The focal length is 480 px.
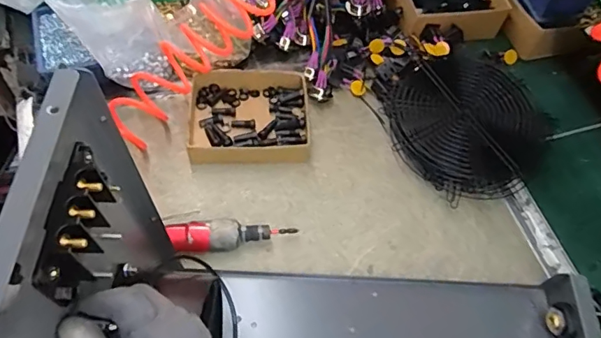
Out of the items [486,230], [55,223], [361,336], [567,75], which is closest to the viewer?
[55,223]

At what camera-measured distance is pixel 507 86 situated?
731mm

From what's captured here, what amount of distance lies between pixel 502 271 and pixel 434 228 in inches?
4.01

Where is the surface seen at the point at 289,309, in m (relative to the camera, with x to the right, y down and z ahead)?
(-0.014, 0.175, 0.604)

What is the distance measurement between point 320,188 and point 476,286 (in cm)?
24.5

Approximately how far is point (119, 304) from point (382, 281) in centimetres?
39.5

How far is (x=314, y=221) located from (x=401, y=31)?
371 millimetres

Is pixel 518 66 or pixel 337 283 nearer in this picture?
pixel 337 283

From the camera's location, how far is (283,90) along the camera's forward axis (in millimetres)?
763

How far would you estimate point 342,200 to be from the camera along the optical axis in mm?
687

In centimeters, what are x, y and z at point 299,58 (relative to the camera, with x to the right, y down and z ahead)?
(-0.2, -18.5, 81.0)

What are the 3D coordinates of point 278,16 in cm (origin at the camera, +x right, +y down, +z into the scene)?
(-3.6, -24.8, 78.6)

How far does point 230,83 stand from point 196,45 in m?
0.08

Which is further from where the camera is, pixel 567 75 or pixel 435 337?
pixel 567 75

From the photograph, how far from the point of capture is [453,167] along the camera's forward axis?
65.0 cm

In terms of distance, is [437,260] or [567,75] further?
[567,75]

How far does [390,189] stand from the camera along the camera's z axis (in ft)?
2.29

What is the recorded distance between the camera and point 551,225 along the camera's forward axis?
0.68 metres

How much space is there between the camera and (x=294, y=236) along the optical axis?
25.74 inches

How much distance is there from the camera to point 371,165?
0.72 meters

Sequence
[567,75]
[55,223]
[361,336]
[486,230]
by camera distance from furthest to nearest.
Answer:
[567,75] → [486,230] → [361,336] → [55,223]

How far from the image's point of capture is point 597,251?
2.196ft

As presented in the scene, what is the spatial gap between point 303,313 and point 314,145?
0.819 ft
